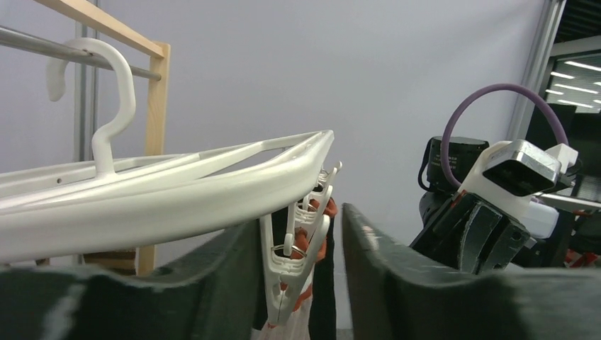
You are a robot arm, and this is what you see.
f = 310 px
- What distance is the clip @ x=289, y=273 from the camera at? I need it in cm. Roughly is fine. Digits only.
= 13
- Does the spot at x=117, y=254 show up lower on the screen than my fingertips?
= yes
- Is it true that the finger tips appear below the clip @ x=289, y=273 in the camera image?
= no
